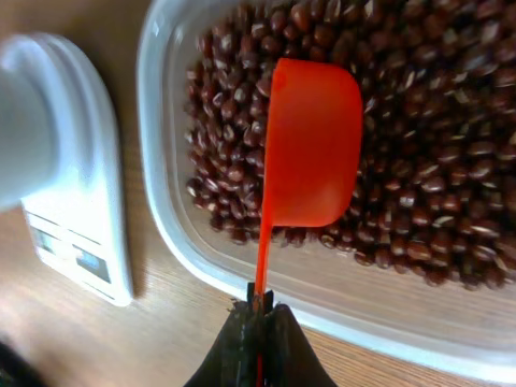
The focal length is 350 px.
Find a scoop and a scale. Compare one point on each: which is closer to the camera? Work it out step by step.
Scoop: at (315, 108), depth ≈ 9.9 cm
Scale: at (57, 175), depth ≈ 27.2 cm
Compare the depths: 9.9 < 27.2
Answer: scoop
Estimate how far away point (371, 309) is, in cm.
17.9
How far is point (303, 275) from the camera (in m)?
0.200
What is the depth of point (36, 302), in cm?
46.1
